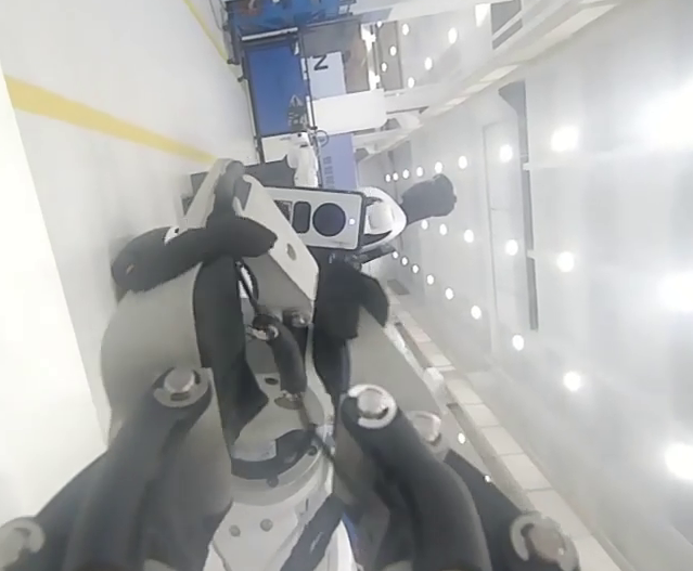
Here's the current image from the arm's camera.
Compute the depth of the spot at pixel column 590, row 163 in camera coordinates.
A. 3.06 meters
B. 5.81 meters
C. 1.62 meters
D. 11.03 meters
B. 5.81 meters
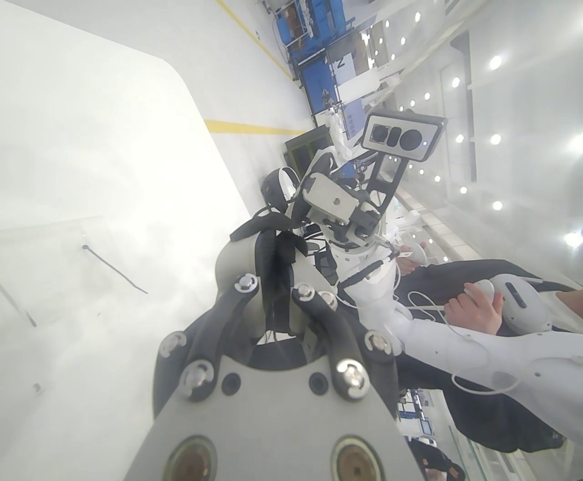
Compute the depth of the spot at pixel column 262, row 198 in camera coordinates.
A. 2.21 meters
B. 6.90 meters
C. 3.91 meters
A. 2.21 meters
